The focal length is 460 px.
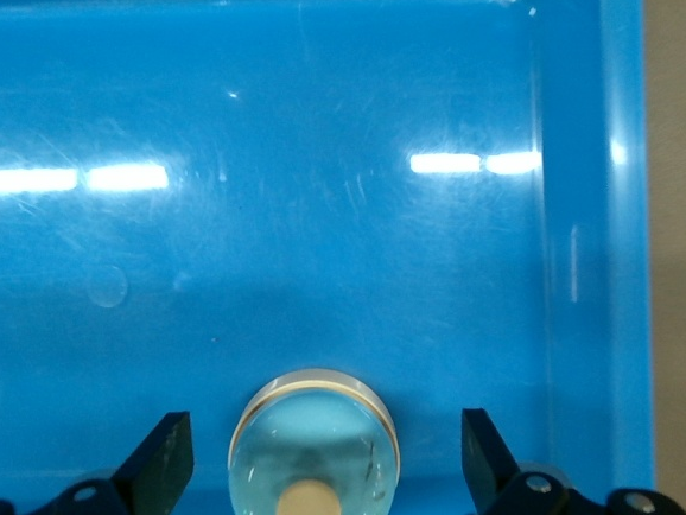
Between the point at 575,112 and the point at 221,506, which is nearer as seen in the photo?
the point at 575,112

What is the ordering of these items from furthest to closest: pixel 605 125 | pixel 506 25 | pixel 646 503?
pixel 506 25 → pixel 605 125 → pixel 646 503

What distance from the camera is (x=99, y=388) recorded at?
0.18 m

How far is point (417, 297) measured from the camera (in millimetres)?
178

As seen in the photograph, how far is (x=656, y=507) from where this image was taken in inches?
3.60

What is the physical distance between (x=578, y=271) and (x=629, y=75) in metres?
0.07

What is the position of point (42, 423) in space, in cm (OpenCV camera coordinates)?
(-11.6, 6.4, 18.0)

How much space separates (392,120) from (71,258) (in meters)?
0.13

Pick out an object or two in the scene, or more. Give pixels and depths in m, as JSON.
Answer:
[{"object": "pale blue bell", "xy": [316, 458], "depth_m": 0.147}, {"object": "tray floor", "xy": [330, 202], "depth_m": 0.176}]

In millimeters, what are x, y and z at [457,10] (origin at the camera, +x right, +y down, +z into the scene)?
(44, -95, 173)

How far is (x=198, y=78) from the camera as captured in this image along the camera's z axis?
17.4cm

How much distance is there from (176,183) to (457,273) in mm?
113

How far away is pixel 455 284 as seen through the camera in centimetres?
17.8

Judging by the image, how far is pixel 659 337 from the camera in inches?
7.16

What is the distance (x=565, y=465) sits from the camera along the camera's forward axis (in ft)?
0.57

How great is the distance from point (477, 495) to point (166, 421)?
0.09 meters

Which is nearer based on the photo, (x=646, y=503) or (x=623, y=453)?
(x=646, y=503)

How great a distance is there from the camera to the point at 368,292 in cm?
17.8
